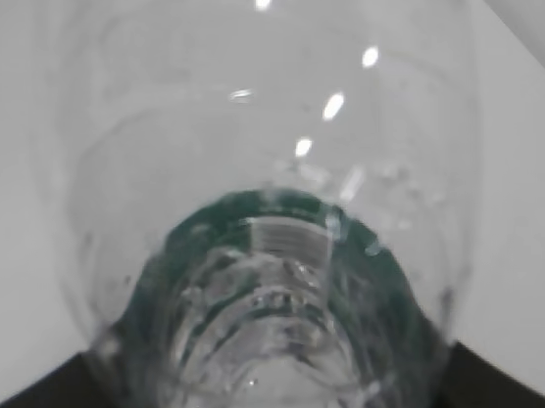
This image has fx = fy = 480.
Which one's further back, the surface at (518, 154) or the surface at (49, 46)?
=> The surface at (518, 154).
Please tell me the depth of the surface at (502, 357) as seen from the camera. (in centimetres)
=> 32.1 centimetres.
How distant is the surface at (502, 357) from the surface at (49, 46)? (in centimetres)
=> 33.7 centimetres.
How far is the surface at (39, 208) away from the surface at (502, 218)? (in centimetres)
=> 31.5 centimetres.
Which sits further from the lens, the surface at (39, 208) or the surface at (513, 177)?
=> The surface at (513, 177).
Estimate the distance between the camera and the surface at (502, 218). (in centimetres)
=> 36.6 centimetres.
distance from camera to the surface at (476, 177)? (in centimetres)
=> 36.1 centimetres.
